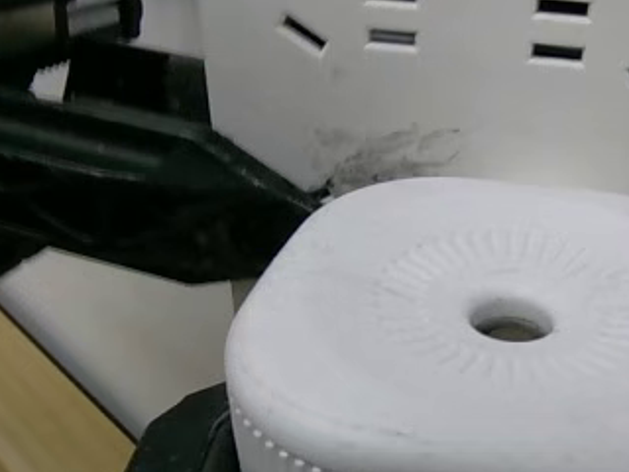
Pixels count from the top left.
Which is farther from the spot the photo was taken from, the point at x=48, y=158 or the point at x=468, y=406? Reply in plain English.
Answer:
The point at x=48, y=158, it's more distant.
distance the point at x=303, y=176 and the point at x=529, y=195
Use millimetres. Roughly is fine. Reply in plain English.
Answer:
I get 45 millimetres.
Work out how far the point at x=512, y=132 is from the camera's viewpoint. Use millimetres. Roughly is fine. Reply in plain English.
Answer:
Approximately 113 millimetres.
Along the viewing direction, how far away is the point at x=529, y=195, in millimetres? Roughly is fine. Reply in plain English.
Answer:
Its depth is about 100 millimetres.
